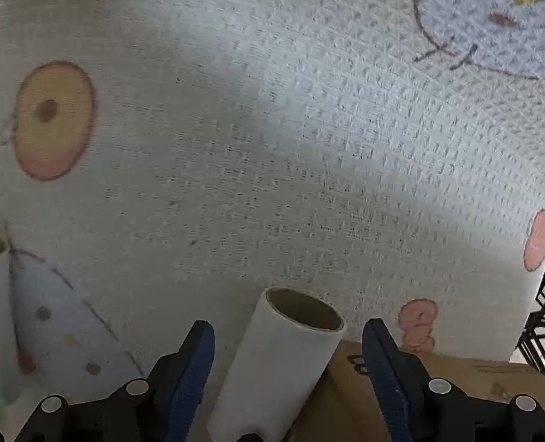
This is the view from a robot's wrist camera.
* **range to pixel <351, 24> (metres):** 0.123
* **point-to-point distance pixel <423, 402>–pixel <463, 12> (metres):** 0.176
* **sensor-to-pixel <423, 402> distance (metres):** 0.066
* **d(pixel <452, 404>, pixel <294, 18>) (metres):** 0.156
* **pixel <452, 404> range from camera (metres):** 0.060
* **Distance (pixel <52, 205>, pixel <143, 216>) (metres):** 0.045
